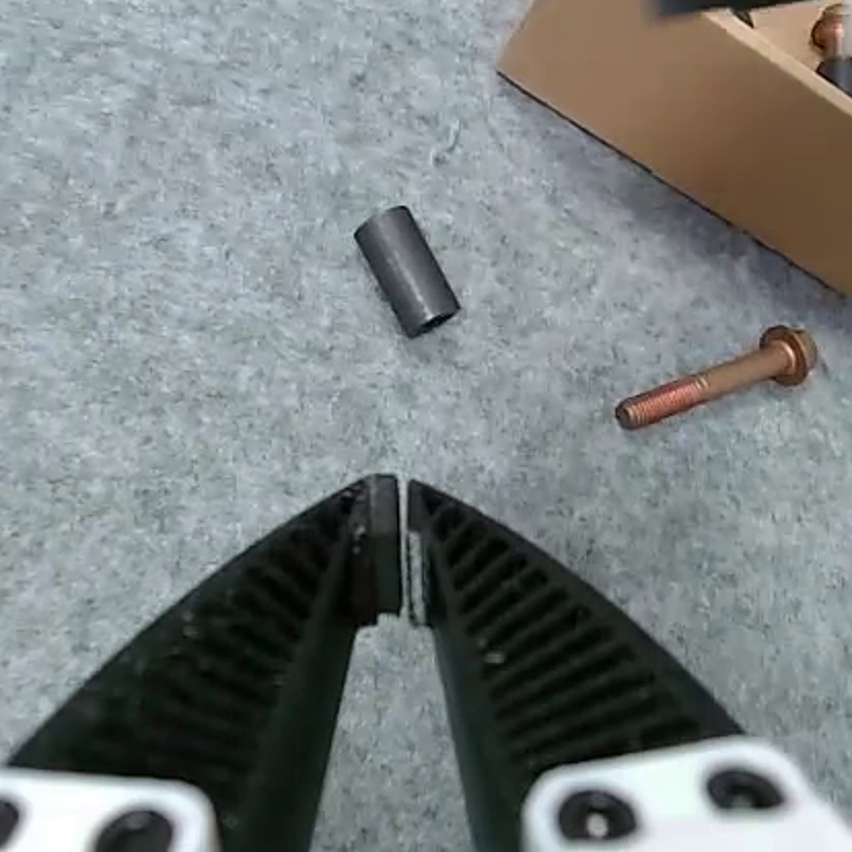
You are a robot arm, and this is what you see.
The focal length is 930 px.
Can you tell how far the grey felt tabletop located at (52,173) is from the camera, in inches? 9.7
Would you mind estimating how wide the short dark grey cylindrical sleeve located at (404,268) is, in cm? 1.6
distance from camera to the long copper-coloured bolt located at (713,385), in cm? 27.8
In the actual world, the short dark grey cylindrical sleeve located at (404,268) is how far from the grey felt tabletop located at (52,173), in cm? 9.6
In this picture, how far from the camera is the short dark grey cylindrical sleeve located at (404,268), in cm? 25.3
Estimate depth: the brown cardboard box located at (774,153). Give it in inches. 10.9
